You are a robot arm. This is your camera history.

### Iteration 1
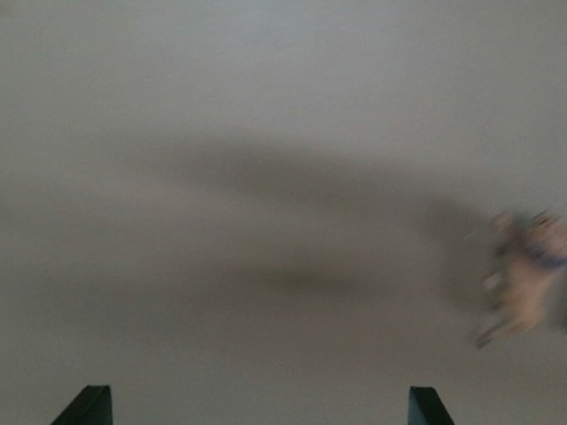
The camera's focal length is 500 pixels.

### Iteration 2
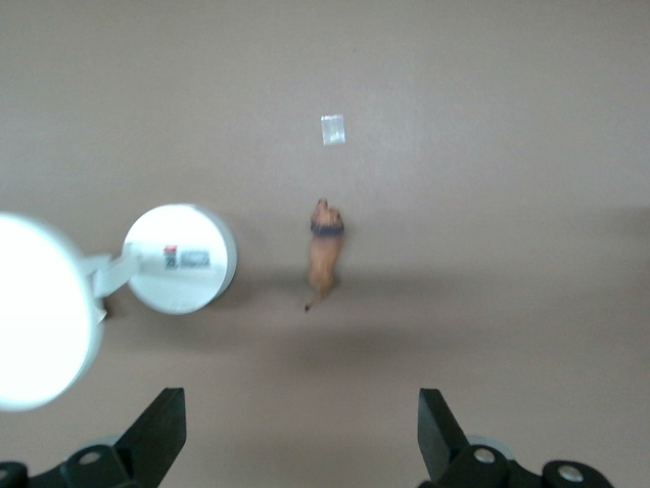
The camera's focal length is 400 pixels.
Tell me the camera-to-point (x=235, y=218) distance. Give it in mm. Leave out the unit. 453
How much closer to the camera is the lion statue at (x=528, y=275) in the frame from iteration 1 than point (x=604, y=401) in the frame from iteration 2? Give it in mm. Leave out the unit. 61
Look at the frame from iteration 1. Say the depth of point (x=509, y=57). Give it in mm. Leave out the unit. 361
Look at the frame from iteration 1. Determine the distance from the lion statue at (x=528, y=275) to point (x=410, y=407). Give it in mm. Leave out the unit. 283
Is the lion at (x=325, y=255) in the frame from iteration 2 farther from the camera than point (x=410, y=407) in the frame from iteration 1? yes
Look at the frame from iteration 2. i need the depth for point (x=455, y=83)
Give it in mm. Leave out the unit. 418
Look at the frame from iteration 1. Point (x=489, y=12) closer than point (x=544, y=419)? yes
